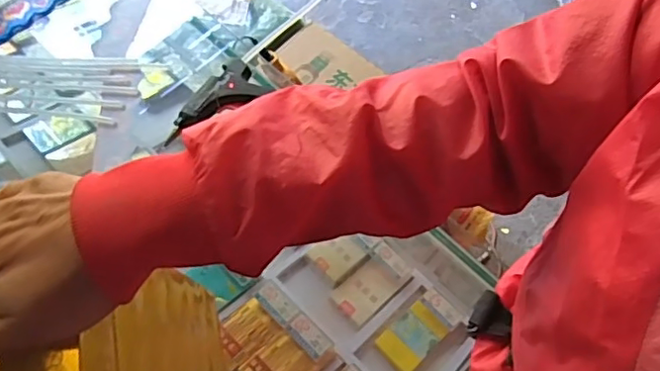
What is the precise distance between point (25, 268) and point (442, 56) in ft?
4.73

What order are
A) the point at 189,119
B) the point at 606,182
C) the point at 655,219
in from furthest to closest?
the point at 189,119 > the point at 606,182 > the point at 655,219

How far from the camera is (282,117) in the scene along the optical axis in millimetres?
310

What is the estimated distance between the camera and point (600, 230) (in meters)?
0.25

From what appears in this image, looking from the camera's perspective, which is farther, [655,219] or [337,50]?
[337,50]

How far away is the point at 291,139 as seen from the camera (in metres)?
0.30

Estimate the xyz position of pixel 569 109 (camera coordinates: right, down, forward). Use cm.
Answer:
(12.2, -3.9, 27.8)

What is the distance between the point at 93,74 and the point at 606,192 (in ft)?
1.93

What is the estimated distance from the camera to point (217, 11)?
96.5 cm

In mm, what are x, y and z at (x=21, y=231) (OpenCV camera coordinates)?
(-154, 22, 304)

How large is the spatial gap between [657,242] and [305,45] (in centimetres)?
77.9

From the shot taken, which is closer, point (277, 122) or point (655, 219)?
point (655, 219)

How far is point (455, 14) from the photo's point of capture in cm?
160.4

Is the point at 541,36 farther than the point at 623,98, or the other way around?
the point at 541,36

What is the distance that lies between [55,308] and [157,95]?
0.59 m

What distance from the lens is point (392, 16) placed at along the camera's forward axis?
161.2 cm

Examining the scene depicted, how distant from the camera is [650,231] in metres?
0.22

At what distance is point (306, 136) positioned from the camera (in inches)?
11.99

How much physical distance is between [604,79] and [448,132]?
85 mm

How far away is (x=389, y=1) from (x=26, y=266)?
148.9cm

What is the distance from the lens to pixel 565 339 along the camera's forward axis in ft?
0.90

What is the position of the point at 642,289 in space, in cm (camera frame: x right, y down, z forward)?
(12.6, 4.2, 21.9)

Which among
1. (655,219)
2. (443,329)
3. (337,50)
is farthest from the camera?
(337,50)
